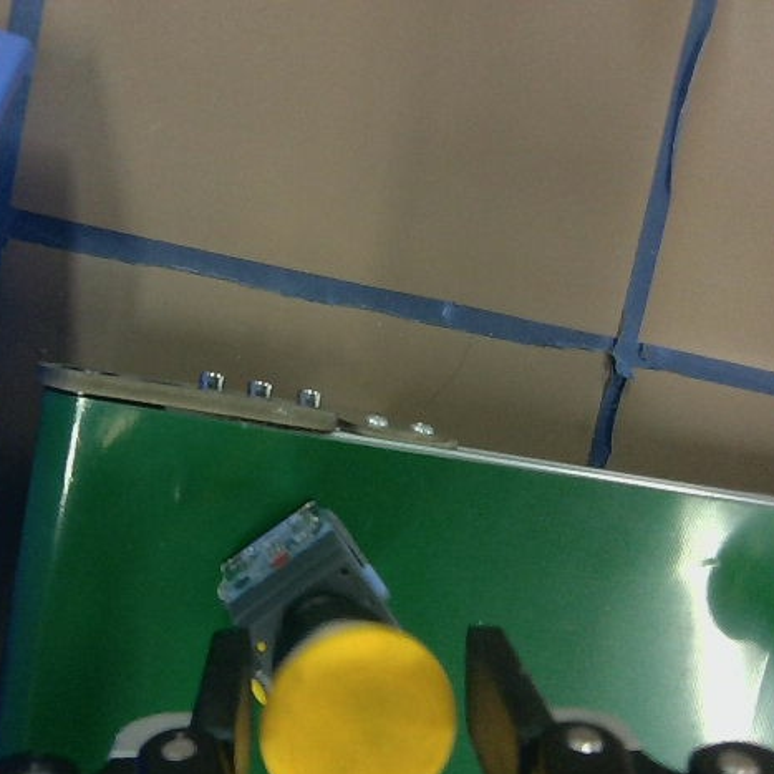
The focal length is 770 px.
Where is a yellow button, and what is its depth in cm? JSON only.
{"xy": [357, 721], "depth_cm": 15.0}
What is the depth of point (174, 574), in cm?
21.2
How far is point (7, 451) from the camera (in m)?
0.261
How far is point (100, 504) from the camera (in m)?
0.205
